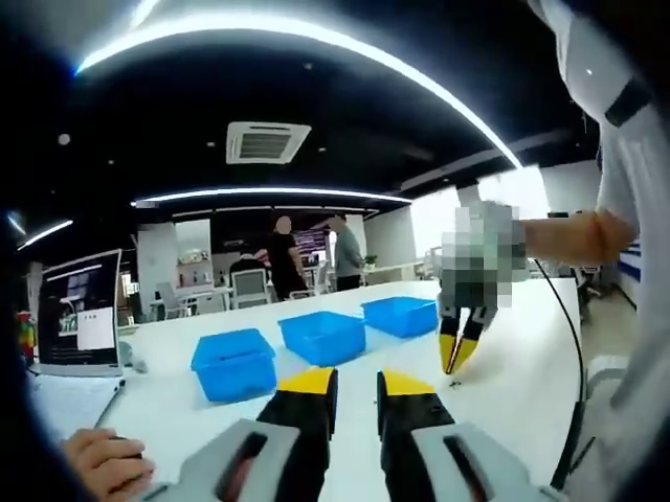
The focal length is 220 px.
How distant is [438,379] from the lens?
0.242 metres

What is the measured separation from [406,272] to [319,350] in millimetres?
4312

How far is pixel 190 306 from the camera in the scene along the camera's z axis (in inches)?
101.42

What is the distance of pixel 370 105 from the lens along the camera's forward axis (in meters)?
1.941

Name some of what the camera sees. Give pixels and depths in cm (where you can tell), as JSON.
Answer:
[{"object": "small dark resistor", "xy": [453, 383], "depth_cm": 22.4}, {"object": "white table", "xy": [523, 366], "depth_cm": 20.4}, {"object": "monitor", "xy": [75, 324]}]

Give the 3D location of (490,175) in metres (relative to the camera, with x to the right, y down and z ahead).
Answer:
(3.063, -2.116, 3.764)

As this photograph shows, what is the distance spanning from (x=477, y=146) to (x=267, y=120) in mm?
3339

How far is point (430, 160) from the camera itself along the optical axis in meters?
3.498

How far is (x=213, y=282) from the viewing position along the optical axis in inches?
131.07

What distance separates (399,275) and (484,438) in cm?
455.0

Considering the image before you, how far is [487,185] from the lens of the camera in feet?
12.757

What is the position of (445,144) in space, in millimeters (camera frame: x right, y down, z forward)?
(1556, -2077, 2923)

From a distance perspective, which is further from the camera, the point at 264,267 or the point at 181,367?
the point at 264,267

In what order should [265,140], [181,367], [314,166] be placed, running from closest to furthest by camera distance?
[181,367] → [265,140] → [314,166]

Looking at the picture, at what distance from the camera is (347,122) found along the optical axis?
223.8cm

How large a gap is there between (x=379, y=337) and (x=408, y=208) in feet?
16.818

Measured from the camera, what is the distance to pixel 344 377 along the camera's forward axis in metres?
0.288

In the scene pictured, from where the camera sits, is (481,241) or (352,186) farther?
(352,186)
